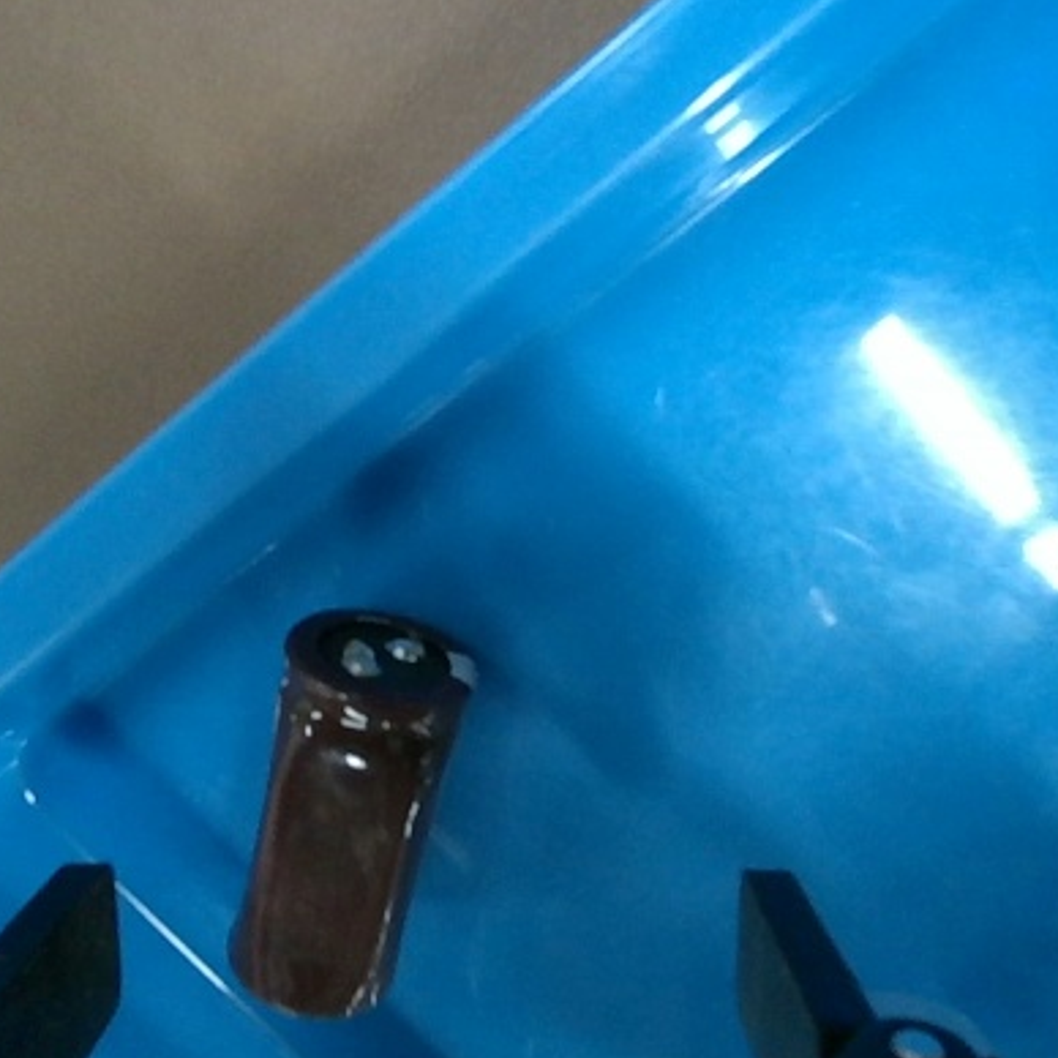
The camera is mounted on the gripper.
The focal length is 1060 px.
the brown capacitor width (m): 0.024
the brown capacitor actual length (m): 0.065
